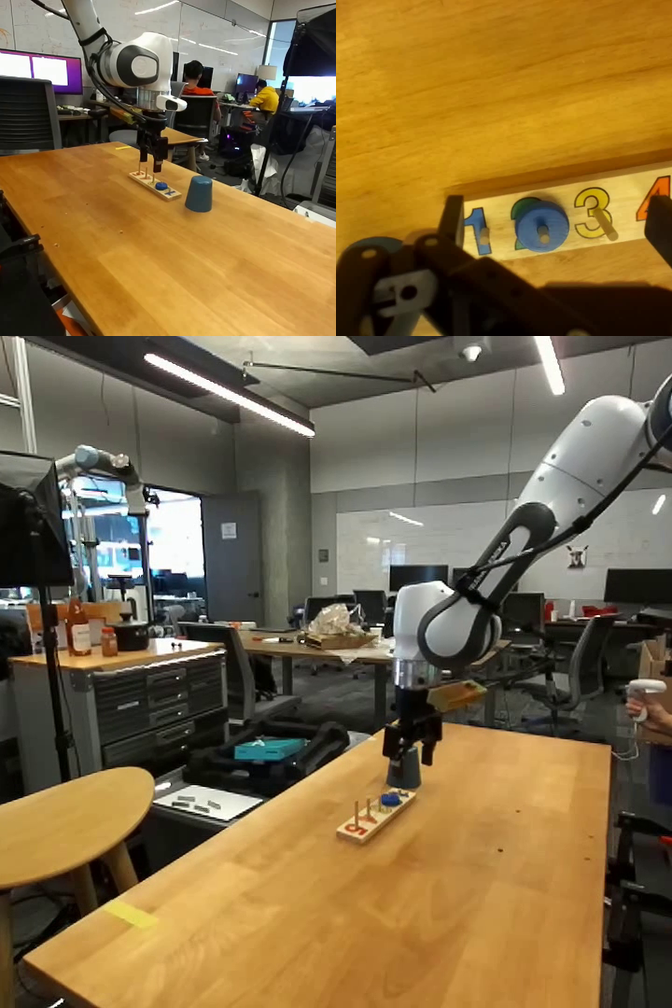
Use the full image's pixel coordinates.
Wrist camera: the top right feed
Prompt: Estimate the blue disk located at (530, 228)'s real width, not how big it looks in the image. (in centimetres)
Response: It measures about 3.9 cm.

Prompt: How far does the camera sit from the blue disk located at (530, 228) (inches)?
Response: Somewhere near 9.4 in.

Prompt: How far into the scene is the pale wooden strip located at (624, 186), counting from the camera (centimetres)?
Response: The camera is 23.9 cm from the pale wooden strip located at (624, 186).

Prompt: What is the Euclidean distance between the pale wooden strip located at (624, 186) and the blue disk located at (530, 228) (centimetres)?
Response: About 7.2 cm, straight-line.

